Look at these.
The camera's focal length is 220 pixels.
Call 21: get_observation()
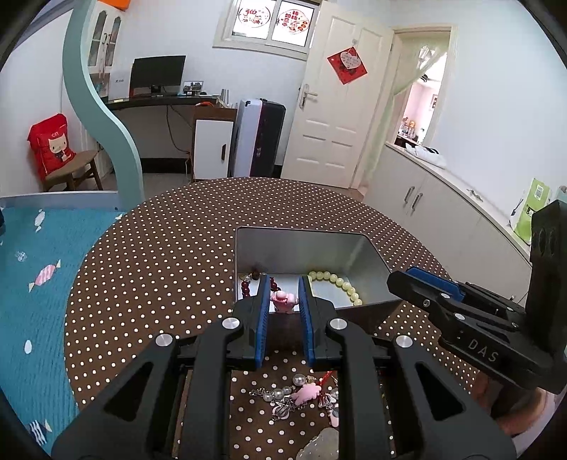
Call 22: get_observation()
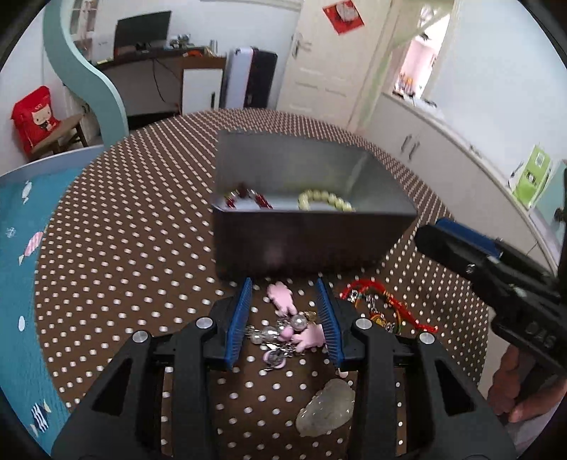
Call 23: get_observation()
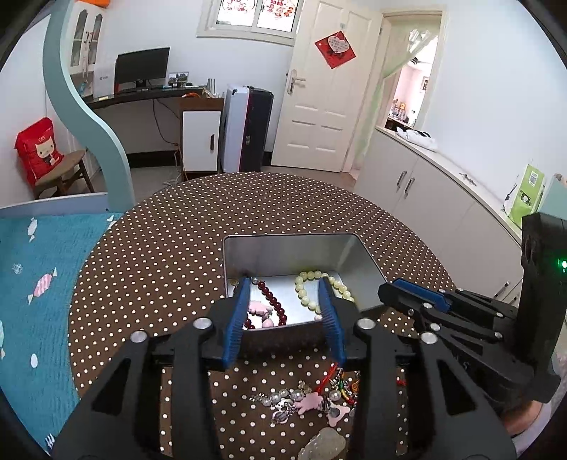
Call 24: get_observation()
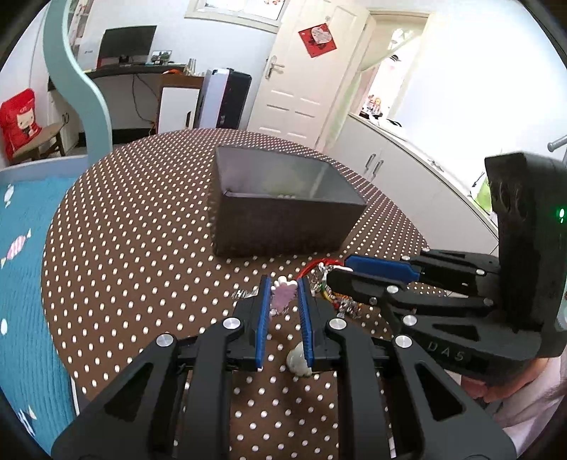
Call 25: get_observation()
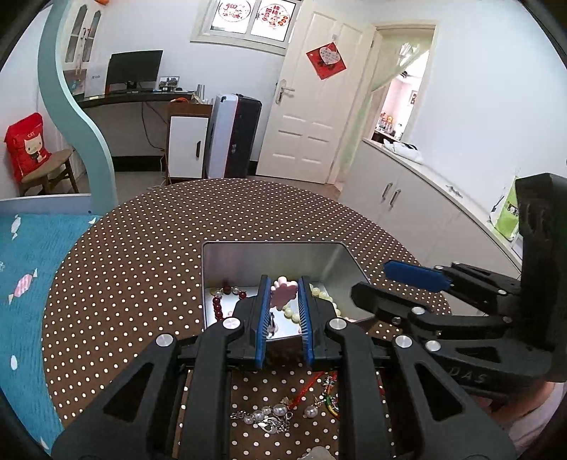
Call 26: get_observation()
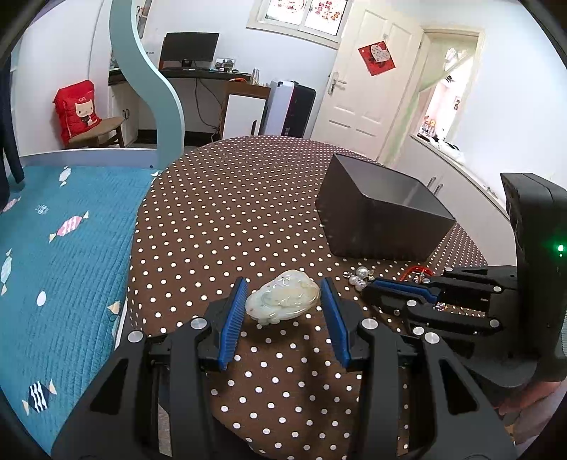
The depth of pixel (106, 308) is 0.32 m.
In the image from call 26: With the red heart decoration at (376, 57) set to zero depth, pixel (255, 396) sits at -1.42 m.
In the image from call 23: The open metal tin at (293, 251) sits 0.23 m from the camera.
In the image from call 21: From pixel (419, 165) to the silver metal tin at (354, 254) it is 1.01 m.
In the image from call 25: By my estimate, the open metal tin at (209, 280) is 0.21 m from the camera.
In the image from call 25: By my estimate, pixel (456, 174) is 1.04 m from the camera.
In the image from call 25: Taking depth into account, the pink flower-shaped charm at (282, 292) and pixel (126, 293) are 0.17 m apart.
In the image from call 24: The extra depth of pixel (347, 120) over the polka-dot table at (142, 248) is 1.09 m.
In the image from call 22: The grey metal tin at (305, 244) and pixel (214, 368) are 0.09 m apart.
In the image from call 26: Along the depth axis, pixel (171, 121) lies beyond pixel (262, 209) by 0.37 m.
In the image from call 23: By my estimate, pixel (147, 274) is 0.22 m from the camera.
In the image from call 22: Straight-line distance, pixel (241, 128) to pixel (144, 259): 0.26 m.
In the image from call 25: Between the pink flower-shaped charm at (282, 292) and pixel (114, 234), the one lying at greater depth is pixel (114, 234).
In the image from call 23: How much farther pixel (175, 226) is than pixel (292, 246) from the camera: 0.06 m.
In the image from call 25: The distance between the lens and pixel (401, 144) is 1.14 m.
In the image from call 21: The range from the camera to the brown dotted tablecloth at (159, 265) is 0.22 m.
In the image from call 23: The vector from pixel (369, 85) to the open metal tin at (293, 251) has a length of 2.40 m.
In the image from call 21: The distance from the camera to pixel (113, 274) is 0.19 m.
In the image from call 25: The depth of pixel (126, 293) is 0.18 m.
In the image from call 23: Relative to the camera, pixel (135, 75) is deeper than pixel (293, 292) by 0.96 m.
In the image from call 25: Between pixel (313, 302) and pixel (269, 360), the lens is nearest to pixel (313, 302).
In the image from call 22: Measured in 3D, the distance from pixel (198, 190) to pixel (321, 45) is 2.12 m.
